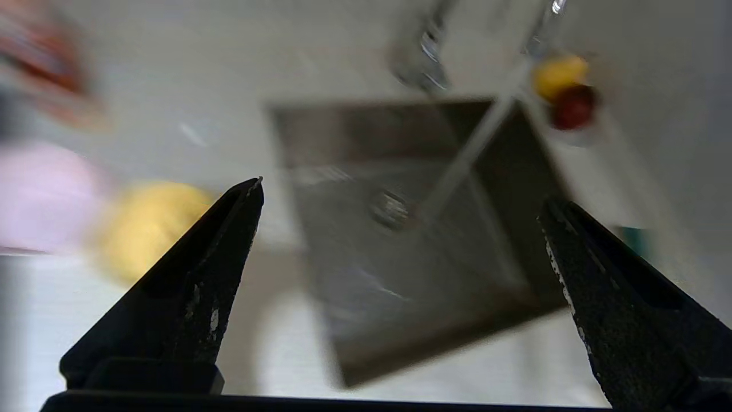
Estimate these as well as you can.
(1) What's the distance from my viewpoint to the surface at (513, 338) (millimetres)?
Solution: 506 millimetres
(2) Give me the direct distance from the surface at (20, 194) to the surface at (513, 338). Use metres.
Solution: 0.603 metres
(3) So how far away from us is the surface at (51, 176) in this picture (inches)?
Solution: 15.8 inches
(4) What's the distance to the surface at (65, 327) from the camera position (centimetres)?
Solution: 35.2 centimetres
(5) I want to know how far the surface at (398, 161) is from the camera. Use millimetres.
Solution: 588 millimetres
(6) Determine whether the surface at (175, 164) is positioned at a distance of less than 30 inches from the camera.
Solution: yes
